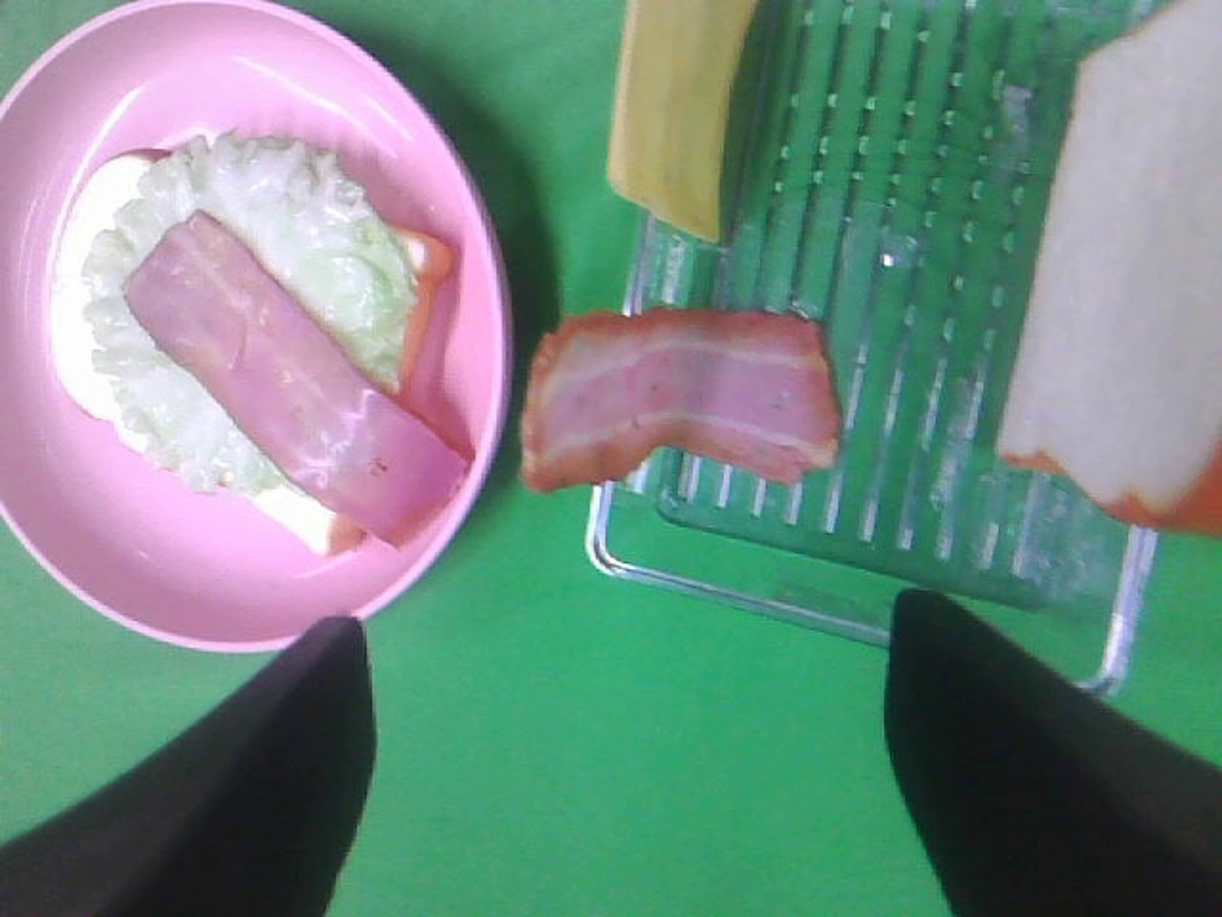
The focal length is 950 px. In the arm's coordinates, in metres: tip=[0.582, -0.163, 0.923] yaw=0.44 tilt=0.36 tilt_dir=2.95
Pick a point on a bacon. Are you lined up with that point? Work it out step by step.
Bacon: at (728, 386)
Going straight down, the gripper lands at: (766, 440)
Gap right in the image ≈ -0.012 m
Gap up in the image ≈ 0.016 m
Image right, in the arm's axes = (cos(yaw), sin(yaw)) = (cos(0.44), sin(0.44)) = (0.905, 0.426)
Image up, in the arm's axes = (-sin(yaw), cos(yaw)) = (-0.426, 0.905)
Move = gap right × image right + gap up × image up = -0.012 × (0.905, 0.426) + 0.016 × (-0.426, 0.905) = (-0.018, 0.009) m
Goal = tip + move = (0.582, -0.163) + (-0.018, 0.009) = (0.564, -0.154) m
Length of the move = √((-0.018)² + 0.009²) = 0.02012 m
Lined up (within 0.02 m)? 0.02012 ≥ 0.02, so no
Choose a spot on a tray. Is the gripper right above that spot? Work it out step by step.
Tray: at (902, 123)
Going straight down, the gripper lands at: (766, 440)
Gap right in the image ≈ 0.034 m
Gap up in the image ≈ 0.093 m
Image right, in the arm's axes = (cos(yaw), sin(yaw)) = (cos(0.44), sin(0.44)) = (0.905, 0.426)
Image up, in the arm's axes = (-sin(yaw), cos(yaw)) = (-0.426, 0.905)
Move = gap right × image right + gap up × image up = 0.034 × (0.905, 0.426) + 0.093 × (-0.426, 0.905) = (-0.009, 0.099) m
Goal = tip + move = (0.582, -0.163) + (-0.009, 0.099) = (0.573, -0.064) m
Length of the move = √((-0.009)² + 0.099²) = 0.099 m
Lined up (within 0.02 m)? 0.099 ≥ 0.02, so no
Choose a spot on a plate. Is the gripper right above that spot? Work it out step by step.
Plate: at (188, 568)
Going straight down, the gripper lands at: (766, 440)
Gap right in the image ≈ -0.200 m
Gap up in the image ≈ -0.054 m
Image right, in the arm's axes = (cos(yaw), sin(yaw)) = (cos(0.44), sin(0.44)) = (0.905, 0.426)
Image up, in the arm's axes = (-sin(yaw), cos(yaw)) = (-0.426, 0.905)
Move = gap right × image right + gap up × image up = -0.200 × (0.905, 0.426) + (-0.054) × (-0.426, 0.905) = (-0.158, -0.134) m
Goal = tip + move = (0.582, -0.163) + (-0.158, -0.134) = (0.424, -0.297) m
Length of the move = √((-0.158)² + (-0.134)²) = 0.207 m
Lined up (within 0.02 m)? 0.207 ≥ 0.02, so no
